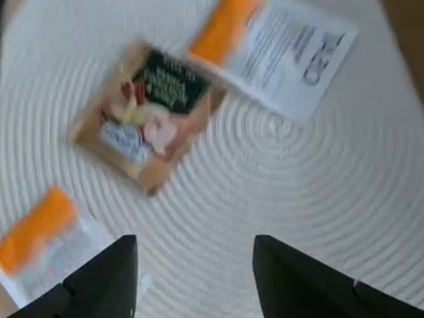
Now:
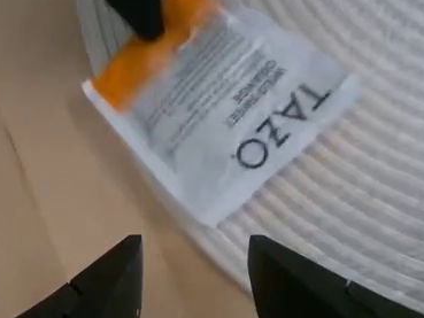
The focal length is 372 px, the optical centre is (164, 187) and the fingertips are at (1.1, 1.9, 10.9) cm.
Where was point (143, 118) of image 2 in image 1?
[26, 284]
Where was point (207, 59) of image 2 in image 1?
[69, 250]
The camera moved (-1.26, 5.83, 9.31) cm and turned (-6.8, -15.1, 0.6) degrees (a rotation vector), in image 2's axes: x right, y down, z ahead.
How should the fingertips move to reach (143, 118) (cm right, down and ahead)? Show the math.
Same point in image 1: (26, 284)
Lens distortion: small
Corrected for the turn = (26, 284) rotated by (6.8, 15.1, -0.6) degrees = (132, 234)
Shift in y = 234 - 118 = 116 px
Pixels from centre = 234 - 187 = 47 px
Depth = (focal length × move down - pixels from centre × move ahead) / shift = (372 × 5.83 - 47 × 9.31) / 116 = (2168.76 - 437.57) / 116 = 1731.19 / 116 = 14.9 cm
Right of the camera = (x - centre x) × depth / focal length = (143 - 164) × 14.9 / 372 = -0.8 cm
Down from the camera = (y - centre y) × depth / focal length = (118 - 187) × 14.9 / 372 = -2.8 cm
Offset = (right, down, depth) - fingertips = (-0.8, -2.8, 14.9) - (1.1, 1.9, 10.9) = (-1.9, -4.7, 4.0) cm
Between the fingers? no
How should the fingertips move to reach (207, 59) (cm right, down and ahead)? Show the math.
Same point in image 1: (69, 250)
Lens distortion: small
Corrected for the turn = (69, 250) rotated by (6.8, 15.1, -0.6) degrees = (170, 204)
Shift in y = 204 - 59 = 145 px
Pixels from centre = 204 - 187 = 17 px
Depth = (focal length × move down - pixels from centre × move ahead) / shift = (372 × 5.83 - 17 × 9.31) / 145 = (2168.76 - 158.27) / 145 = 2010.49 / 145 = 13.9 cm
Right of the camera = (x - centre x) × depth / focal length = (207 - 164) × 13.9 / 372 = 1.6 cm
Down from the camera = (y - centre y) × depth / focal length = (59 - 187) × 13.9 / 372 = -4.8 cm
Offset = (right, down, depth) - fingertips = (1.6, -4.8, 13.9) - (1.1, 1.9, 10.9) = (0.5, -6.7, 3.0) cm
Between the fingers? no
